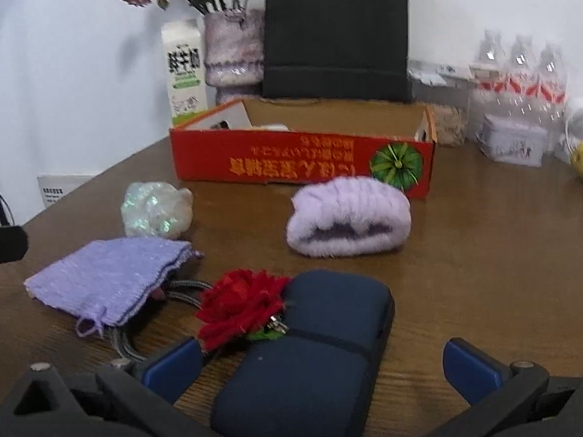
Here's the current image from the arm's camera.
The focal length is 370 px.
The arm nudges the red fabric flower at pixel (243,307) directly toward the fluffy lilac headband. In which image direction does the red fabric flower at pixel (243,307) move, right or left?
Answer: right
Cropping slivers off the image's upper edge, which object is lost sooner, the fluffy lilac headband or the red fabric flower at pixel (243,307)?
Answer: the fluffy lilac headband
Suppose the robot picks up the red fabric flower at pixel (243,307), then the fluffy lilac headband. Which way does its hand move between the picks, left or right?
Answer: right
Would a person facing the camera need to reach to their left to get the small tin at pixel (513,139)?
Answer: yes
